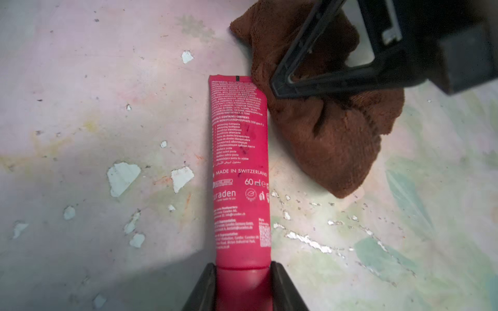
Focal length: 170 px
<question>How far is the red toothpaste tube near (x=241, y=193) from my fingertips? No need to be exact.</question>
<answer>36 mm</answer>
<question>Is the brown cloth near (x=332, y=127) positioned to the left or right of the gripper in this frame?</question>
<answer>Right</answer>
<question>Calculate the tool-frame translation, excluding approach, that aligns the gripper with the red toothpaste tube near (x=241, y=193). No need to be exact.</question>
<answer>2 mm to the left and 31 mm up</answer>
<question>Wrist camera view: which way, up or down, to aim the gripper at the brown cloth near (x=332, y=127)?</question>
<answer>Up</answer>
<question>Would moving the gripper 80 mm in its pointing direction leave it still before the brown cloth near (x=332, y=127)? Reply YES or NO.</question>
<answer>NO</answer>
